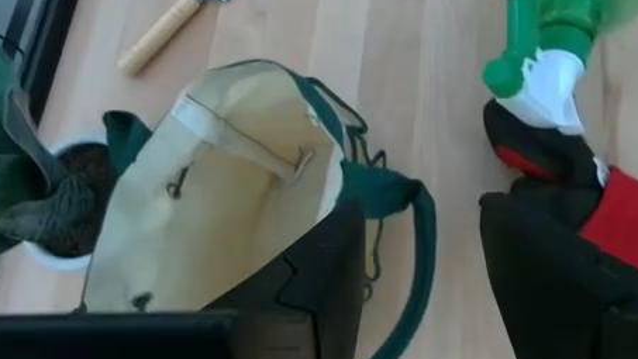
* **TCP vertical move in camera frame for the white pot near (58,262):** down
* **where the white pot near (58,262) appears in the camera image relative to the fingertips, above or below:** below
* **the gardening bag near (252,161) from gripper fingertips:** 216 mm
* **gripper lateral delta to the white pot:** left 218 mm
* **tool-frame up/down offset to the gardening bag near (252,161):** down 68 mm
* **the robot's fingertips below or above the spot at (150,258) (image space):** above
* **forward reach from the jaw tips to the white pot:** 150 mm
